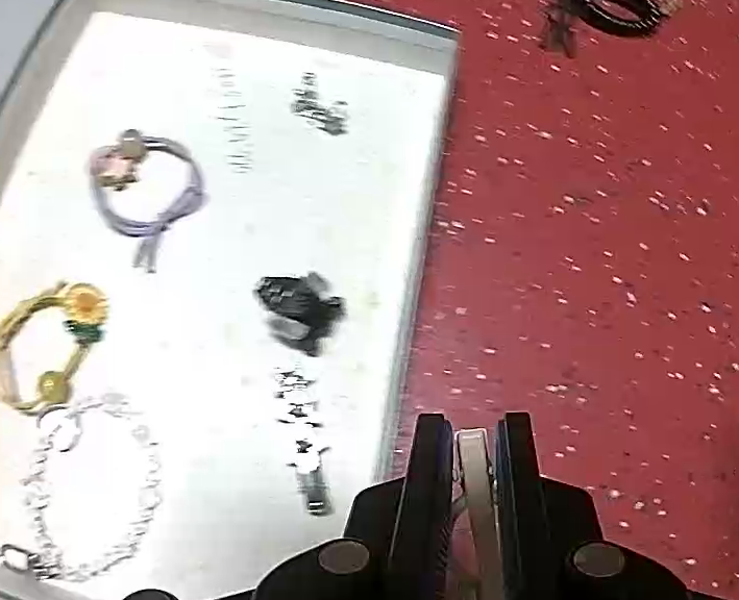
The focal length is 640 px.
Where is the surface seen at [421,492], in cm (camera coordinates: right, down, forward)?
(0.7, 3.0, 9.6)

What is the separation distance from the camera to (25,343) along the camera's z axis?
25.7 centimetres

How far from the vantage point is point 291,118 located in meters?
0.303

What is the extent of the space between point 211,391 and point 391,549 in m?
0.188

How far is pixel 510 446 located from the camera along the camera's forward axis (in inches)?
4.21

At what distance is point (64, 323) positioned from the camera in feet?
0.859

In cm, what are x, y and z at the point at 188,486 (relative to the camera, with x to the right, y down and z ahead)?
(-7.6, 7.6, 24.9)

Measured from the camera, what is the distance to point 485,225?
0.301 m

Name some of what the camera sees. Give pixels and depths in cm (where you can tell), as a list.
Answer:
- yellow bracelet (46, 343)
- silver chain (94, 494)
- purple hair tie (147, 192)
- white tray (261, 16): 30.6 cm
- small dark clip (298, 305): 25.4 cm

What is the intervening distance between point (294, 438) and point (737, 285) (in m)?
0.242

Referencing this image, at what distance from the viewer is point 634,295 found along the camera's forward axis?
0.981ft

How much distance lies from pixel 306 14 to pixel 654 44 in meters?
0.219

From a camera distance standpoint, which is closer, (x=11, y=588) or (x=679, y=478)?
(x=11, y=588)

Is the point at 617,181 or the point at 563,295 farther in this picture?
the point at 617,181

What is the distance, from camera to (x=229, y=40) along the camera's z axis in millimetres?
315

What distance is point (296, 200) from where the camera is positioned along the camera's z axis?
0.953 ft

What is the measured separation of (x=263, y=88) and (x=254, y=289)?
0.105 m

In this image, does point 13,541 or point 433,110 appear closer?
point 13,541
